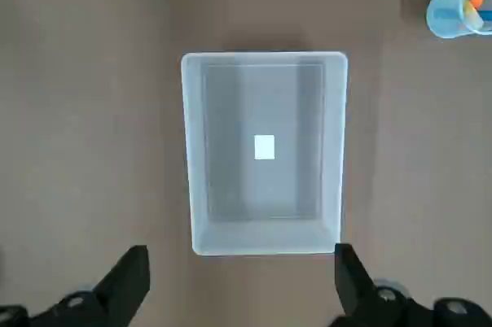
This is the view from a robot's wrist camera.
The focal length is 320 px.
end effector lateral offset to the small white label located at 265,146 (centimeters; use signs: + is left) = -1.3
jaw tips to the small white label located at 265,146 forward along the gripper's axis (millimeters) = 427
